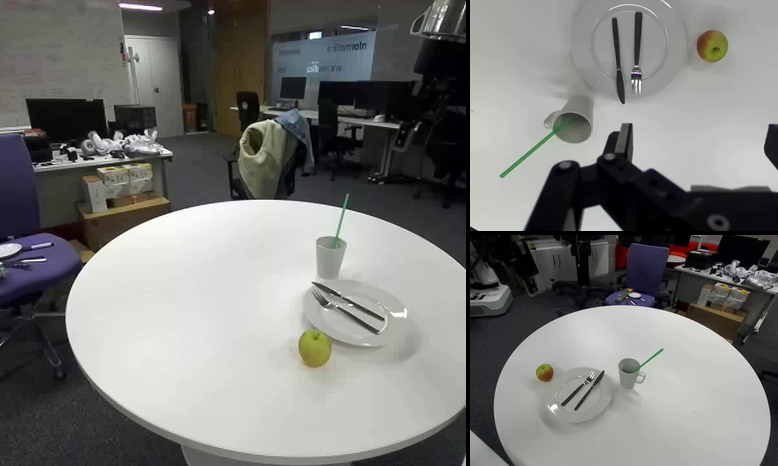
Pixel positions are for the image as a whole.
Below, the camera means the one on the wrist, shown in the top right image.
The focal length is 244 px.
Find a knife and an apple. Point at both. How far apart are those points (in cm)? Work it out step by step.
Knife: at (617, 52), depth: about 56.1 cm
Apple: at (712, 46), depth: about 51.9 cm
Offset in the image plane: about 20.8 cm
Depth offset = 56.1 - 51.9 = 4.2 cm
Straight-line distance = sqrt(offset in the image plane^2 + depth offset^2) = sqrt(20.8^2 + 4.2^2) = 21.2 cm
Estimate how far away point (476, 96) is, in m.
0.606
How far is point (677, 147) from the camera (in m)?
0.718
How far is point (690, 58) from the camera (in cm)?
58.7
